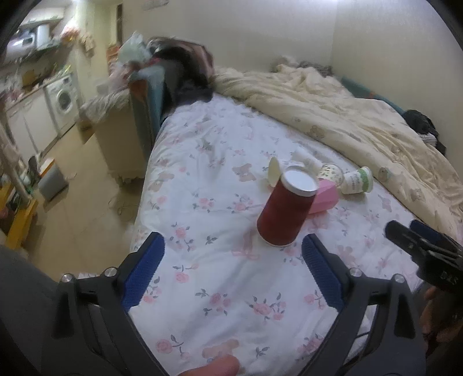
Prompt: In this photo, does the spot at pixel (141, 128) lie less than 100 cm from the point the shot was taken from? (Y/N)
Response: Y

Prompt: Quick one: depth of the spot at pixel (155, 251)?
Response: 9.7 cm

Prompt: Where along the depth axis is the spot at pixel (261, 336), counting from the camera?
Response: 17.6 cm

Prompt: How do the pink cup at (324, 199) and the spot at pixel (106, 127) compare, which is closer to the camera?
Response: the pink cup at (324, 199)

